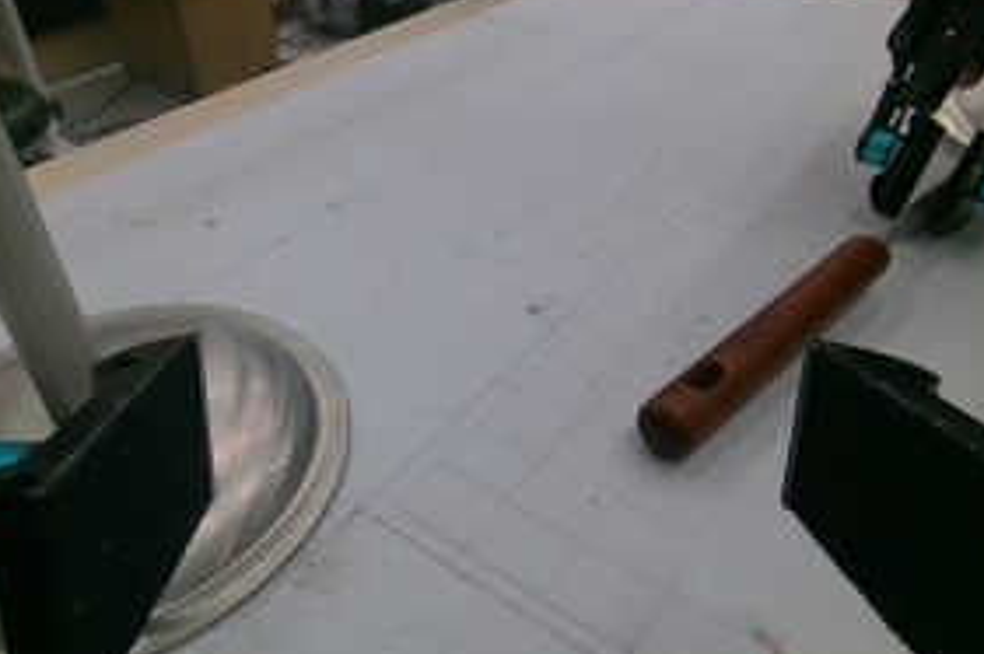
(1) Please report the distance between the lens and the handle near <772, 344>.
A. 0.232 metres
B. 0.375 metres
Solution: A
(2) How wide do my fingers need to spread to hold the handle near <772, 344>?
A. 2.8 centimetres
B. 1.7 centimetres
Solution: B
